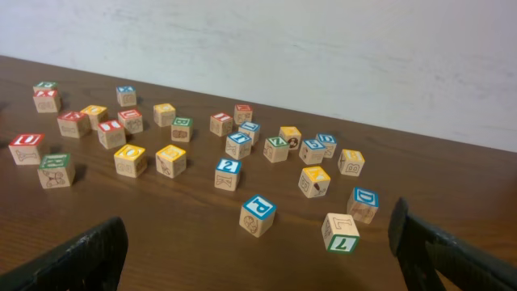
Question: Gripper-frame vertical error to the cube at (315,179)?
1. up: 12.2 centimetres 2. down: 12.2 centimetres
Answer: 2.

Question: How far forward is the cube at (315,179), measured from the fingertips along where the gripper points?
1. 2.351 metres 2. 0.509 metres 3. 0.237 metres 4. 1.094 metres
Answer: 3.

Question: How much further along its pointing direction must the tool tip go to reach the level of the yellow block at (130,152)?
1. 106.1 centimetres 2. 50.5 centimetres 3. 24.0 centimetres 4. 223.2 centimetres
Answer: 3.

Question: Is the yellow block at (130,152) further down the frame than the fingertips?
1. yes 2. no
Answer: 2.

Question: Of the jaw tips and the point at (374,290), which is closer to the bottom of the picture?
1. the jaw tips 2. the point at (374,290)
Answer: 2.

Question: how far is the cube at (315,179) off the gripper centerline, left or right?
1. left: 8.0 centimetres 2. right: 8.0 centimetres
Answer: 2.

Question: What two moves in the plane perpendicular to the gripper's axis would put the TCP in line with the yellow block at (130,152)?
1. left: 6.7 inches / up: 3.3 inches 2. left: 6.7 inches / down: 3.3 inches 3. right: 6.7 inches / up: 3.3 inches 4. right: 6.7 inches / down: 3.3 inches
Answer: 2.

